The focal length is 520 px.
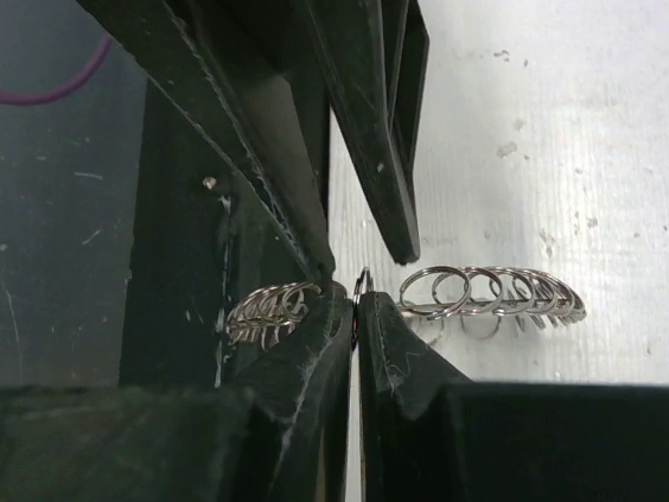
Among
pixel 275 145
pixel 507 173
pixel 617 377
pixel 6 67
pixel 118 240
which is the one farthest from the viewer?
pixel 6 67

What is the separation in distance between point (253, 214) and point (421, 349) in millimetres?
249

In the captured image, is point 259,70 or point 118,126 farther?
point 118,126

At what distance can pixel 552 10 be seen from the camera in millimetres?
302

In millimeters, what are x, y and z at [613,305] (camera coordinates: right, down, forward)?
(147, 29, 263)

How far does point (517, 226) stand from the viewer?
285 millimetres

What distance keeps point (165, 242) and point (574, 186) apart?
0.26m

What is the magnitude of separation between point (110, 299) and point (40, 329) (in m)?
0.06

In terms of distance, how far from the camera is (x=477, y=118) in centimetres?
30.3

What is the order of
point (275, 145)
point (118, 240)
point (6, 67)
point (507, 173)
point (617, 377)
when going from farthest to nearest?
point (6, 67)
point (118, 240)
point (507, 173)
point (617, 377)
point (275, 145)

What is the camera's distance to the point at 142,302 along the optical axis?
1.129ft

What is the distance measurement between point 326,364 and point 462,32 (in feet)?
0.94

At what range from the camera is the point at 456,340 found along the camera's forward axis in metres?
0.28

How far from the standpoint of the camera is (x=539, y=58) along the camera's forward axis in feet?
0.98

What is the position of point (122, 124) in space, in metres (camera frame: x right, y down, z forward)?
(-0.152, -0.092, 0.378)

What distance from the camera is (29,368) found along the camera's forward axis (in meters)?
0.36

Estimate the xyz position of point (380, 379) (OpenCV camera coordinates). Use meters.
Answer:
(0.008, 0.021, 0.084)

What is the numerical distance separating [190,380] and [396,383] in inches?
10.59

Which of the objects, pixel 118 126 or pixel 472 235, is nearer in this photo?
pixel 472 235

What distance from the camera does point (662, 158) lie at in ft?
0.88

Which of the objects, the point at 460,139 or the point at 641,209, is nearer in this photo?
the point at 641,209

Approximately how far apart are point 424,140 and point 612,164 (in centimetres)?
10.8

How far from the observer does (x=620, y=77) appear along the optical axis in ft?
0.93
